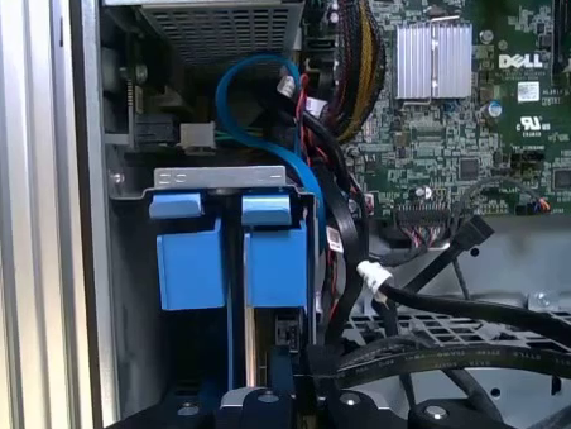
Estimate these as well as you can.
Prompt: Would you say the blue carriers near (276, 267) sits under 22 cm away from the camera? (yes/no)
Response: Yes.

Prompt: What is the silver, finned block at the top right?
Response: A heat sink

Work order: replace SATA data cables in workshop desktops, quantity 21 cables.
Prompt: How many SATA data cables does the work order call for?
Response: The work order calls for 21 cables.

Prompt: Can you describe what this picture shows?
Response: It shows the inside of an open computer case, with a green circuit board, two blue plastic parts under a metal bracket, and many cables.

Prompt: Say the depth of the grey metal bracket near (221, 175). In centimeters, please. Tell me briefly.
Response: Close to 16.5 cm.

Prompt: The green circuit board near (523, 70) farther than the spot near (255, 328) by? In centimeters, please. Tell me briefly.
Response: By about 12.4 cm.

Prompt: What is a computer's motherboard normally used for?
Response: It connects a computer's main components so they can work together.

